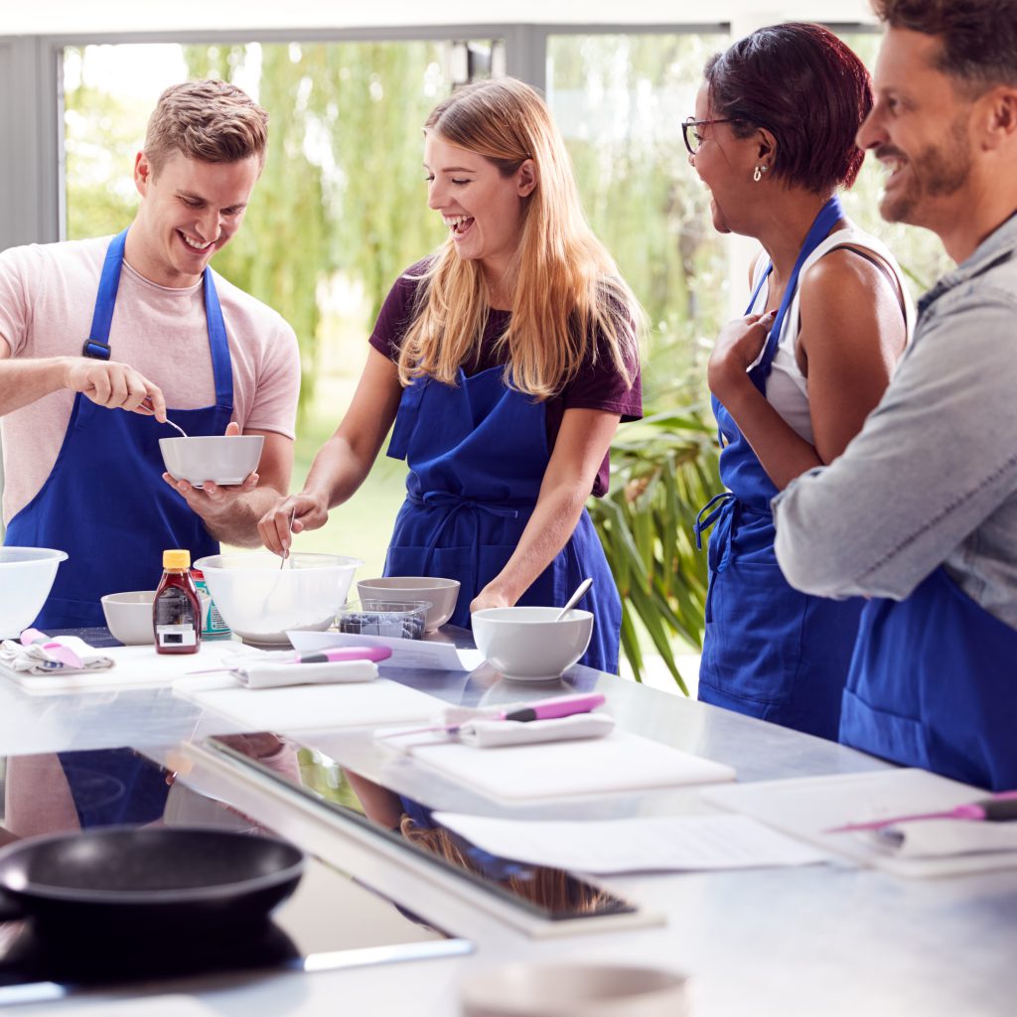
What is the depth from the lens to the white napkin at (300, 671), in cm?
394.0
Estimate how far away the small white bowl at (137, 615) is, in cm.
423.2
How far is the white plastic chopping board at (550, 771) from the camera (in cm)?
355.9
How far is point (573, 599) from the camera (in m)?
4.050
